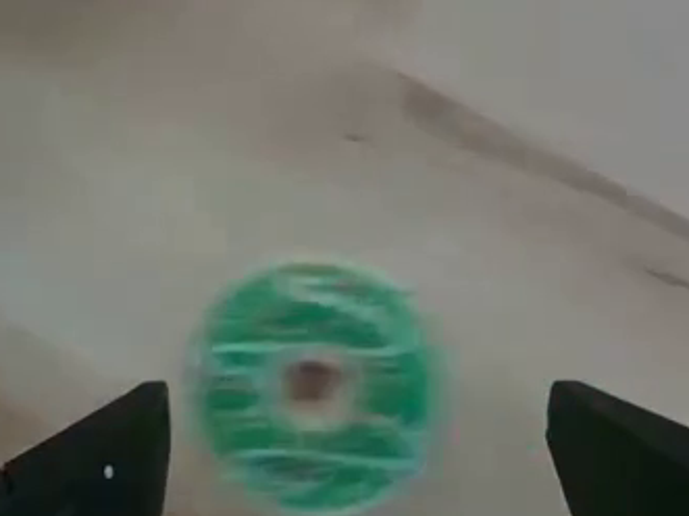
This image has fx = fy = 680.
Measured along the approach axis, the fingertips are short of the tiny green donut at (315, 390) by 2 centimeters.
